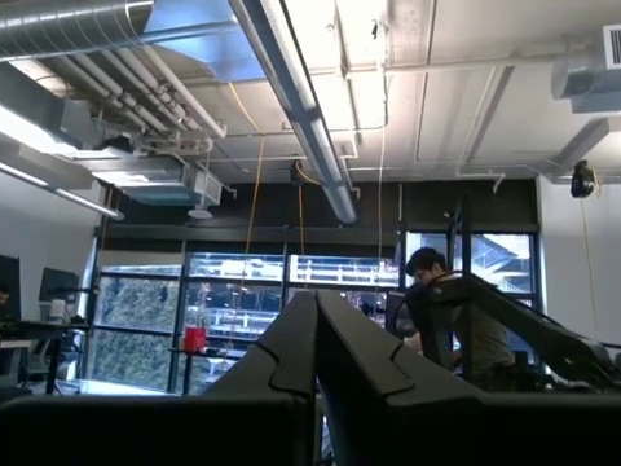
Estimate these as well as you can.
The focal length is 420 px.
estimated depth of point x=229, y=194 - 213 inches
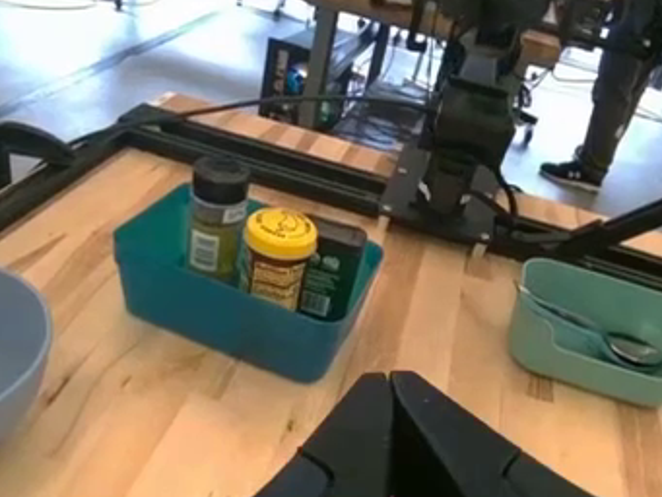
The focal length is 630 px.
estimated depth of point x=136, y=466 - 15 inches
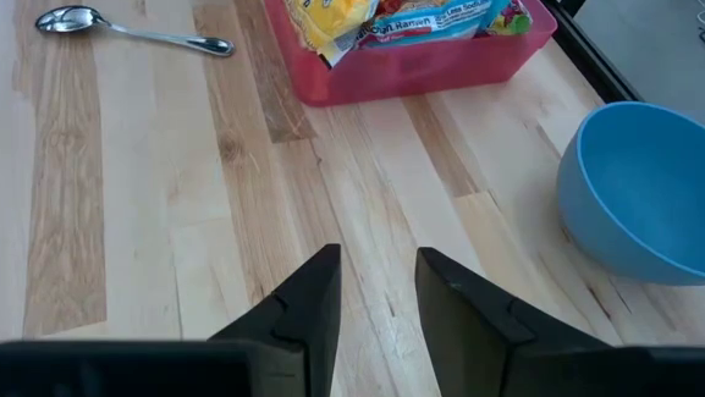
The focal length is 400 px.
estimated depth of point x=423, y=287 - 4 inches
